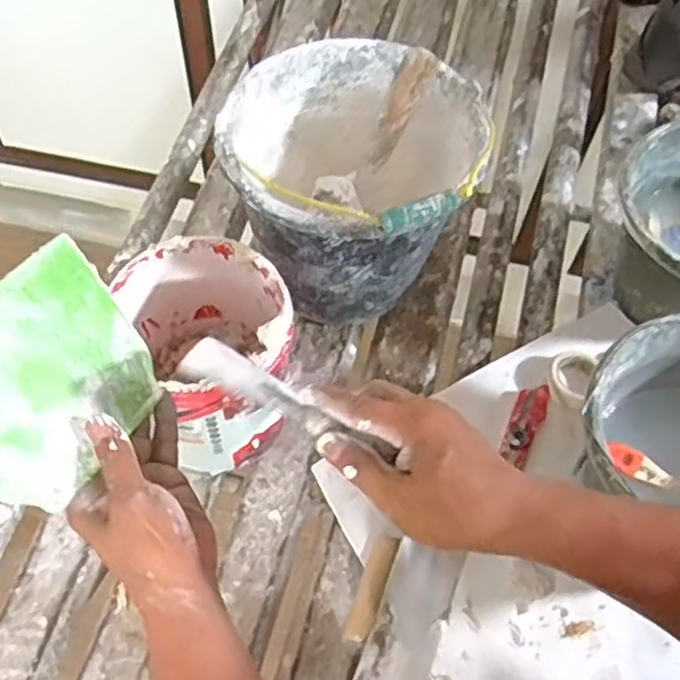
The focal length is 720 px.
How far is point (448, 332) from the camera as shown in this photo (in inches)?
34.29

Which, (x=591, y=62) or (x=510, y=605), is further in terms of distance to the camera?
(x=591, y=62)

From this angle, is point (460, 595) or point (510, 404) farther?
point (510, 404)

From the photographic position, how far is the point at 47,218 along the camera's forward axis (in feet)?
8.72

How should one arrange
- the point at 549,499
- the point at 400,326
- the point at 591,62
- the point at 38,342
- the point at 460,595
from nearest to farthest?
the point at 549,499
the point at 38,342
the point at 460,595
the point at 400,326
the point at 591,62

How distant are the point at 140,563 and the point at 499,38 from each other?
984mm

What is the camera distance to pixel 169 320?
31.31 inches

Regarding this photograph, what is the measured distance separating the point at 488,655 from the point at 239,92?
1.990 ft

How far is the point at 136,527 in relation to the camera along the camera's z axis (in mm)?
419

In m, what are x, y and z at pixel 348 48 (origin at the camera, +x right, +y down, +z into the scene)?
(0.008, -0.315, 0.803)

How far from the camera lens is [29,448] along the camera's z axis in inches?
16.85

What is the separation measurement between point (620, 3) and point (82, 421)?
1.08m

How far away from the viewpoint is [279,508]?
2.497ft

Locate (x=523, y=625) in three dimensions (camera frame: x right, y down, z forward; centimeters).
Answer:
(17.5, 27.3, 68.9)

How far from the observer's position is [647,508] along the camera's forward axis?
40.6 cm

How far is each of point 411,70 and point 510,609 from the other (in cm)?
55.5

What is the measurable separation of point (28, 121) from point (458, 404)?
204.6cm

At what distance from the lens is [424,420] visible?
0.43 meters

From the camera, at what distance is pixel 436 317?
0.88m

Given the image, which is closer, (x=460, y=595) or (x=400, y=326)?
(x=460, y=595)

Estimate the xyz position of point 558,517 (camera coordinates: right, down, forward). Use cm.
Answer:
(12.1, 9.9, 40.6)

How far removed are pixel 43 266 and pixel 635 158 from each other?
641mm

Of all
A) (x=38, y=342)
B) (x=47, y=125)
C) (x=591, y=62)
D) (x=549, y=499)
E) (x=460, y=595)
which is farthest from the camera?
(x=47, y=125)
